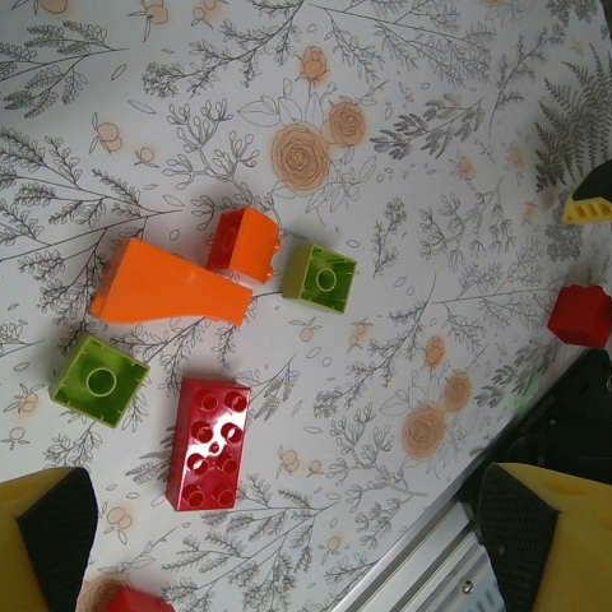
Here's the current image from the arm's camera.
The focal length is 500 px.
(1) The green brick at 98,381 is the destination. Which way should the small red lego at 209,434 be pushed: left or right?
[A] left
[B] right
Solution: [A] left
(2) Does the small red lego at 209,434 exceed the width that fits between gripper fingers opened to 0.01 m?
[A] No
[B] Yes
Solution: [B] Yes
